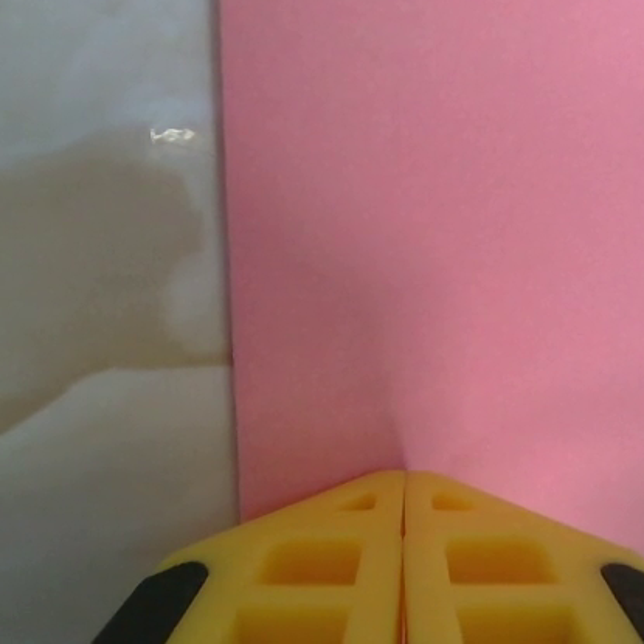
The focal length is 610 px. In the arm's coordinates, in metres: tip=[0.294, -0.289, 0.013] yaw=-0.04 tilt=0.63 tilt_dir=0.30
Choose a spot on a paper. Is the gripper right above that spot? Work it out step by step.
Paper: at (491, 96)
Going straight down, the gripper lands at: (403, 498)
Offset right in the picture ~ 0.015 m
Offset up in the picture ~ 0.060 m
Picture right, in the arm's axes = (cos(yaw), sin(yaw)) = (cos(-0.04), sin(-0.04)) = (0.999, -0.040)
Picture up, in the arm's axes = (-sin(yaw), cos(yaw)) = (0.040, 0.999)
Move = offset right * picture right + offset up * picture up = 0.015 * (0.999, -0.040) + 0.060 * (0.040, 0.999) = (0.017, 0.059) m
Target = tip + move = (0.294, -0.289) + (0.017, 0.059) = (0.311, -0.230) m
Length of the move = sqrt(0.017**2 + 0.059**2) = 0.061 m
Lined up (within 0.02 m)? 0.061 >= 0.02, so no
